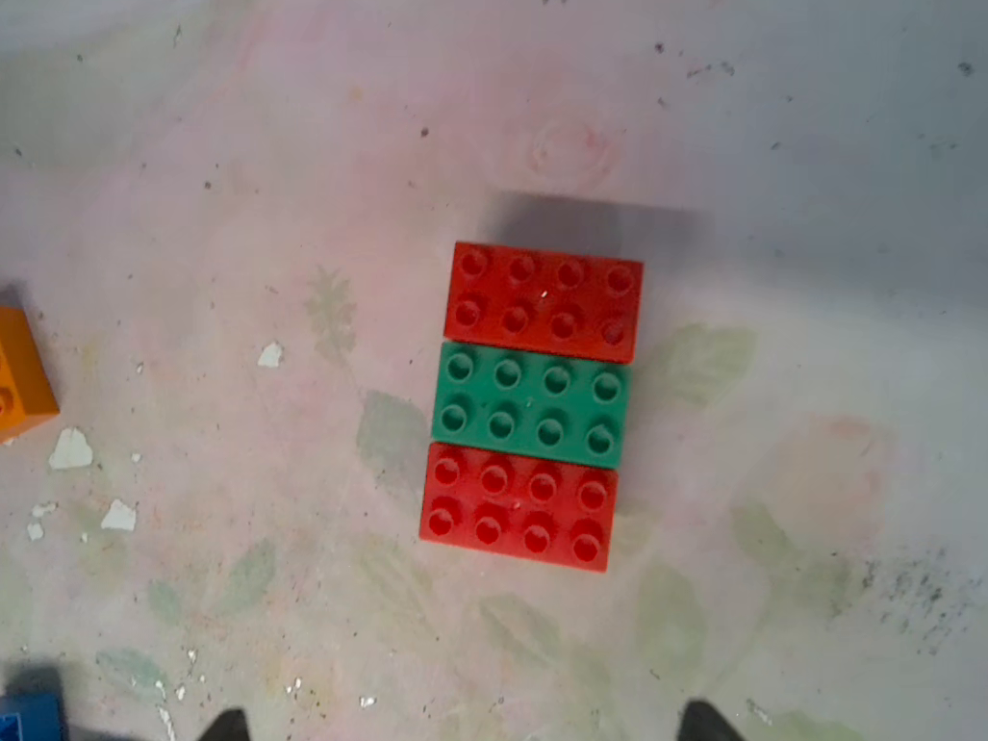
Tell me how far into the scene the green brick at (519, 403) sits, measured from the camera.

218 millimeters

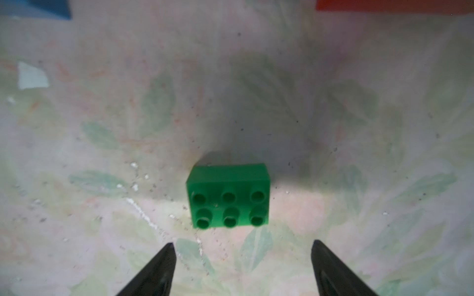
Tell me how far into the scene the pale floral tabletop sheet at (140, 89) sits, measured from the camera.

90 millimeters

